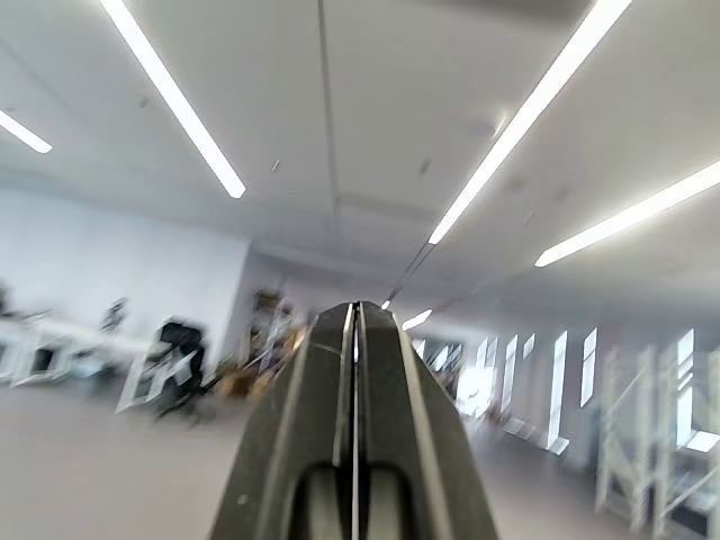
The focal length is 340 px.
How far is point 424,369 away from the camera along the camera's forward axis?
0.068 metres

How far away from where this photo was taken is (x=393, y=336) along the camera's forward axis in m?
0.072

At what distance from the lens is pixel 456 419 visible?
2.50 inches

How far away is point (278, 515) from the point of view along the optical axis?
5.1cm

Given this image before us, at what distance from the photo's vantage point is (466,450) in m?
0.061

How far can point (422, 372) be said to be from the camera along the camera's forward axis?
0.067 meters

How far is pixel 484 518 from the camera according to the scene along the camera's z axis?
52 mm
